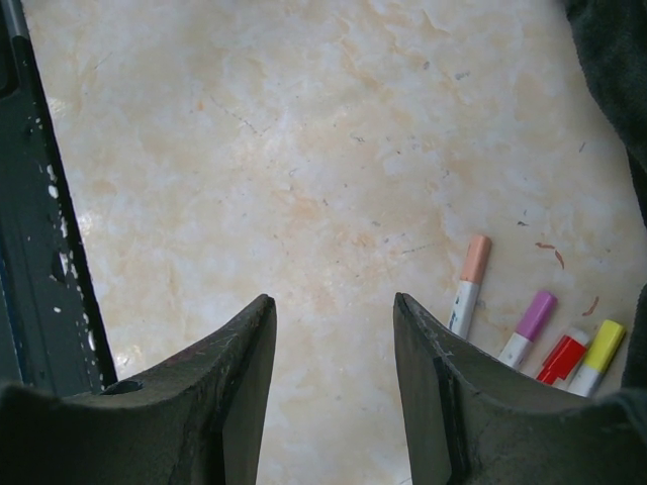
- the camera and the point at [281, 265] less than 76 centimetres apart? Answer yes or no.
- yes
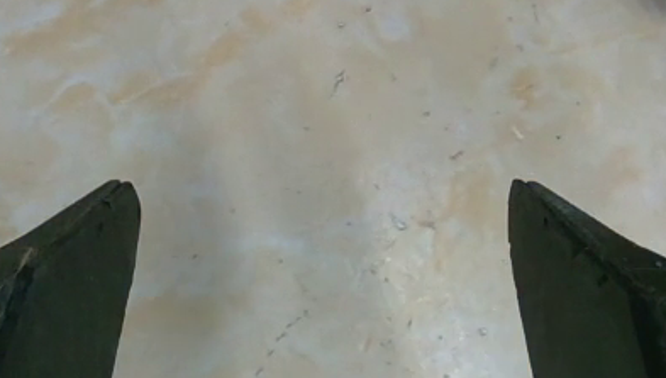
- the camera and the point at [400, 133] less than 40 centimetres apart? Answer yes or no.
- yes
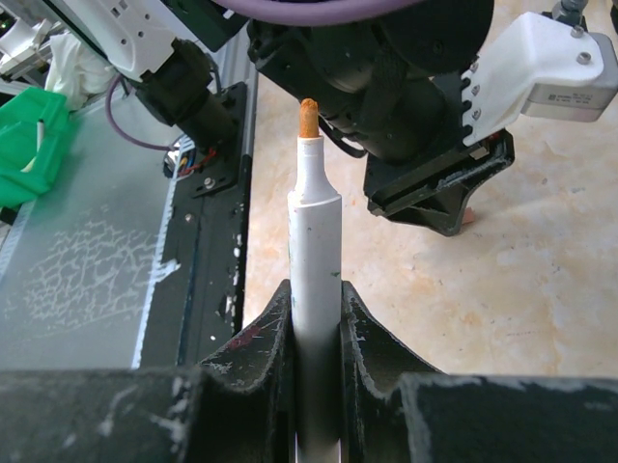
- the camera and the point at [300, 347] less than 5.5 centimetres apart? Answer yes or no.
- no
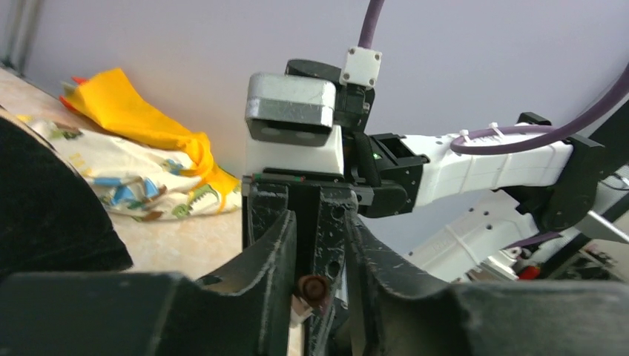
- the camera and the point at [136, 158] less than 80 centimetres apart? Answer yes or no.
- yes
